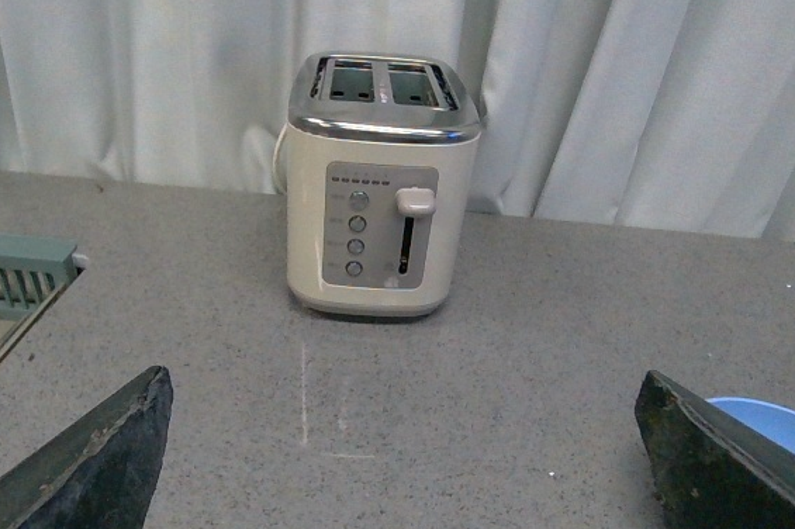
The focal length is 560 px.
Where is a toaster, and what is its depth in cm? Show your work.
Position in the image: (380, 135)
Edge pixels: (286, 178), (467, 191)
Size in the image = √((467 − 286)² + (191 − 178)²) = 181 px
True size ≈ 14.4 cm
Distance = focal length × true size / size in the image = 560 × 14.4 / 181 = 44.6 cm
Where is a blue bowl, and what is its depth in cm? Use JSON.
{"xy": [771, 419], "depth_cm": 36.9}
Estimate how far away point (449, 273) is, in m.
0.497
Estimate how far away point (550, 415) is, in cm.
42.9
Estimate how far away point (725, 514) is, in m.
0.078
